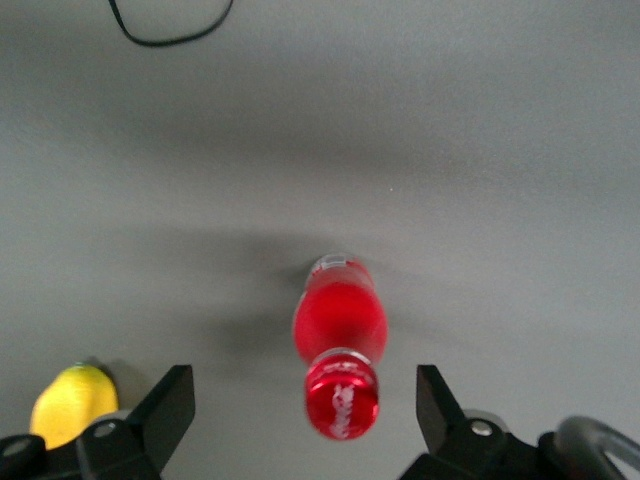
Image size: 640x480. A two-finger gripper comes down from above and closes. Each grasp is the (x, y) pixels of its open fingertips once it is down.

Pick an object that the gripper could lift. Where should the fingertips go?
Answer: [[281, 369], [398, 362]]

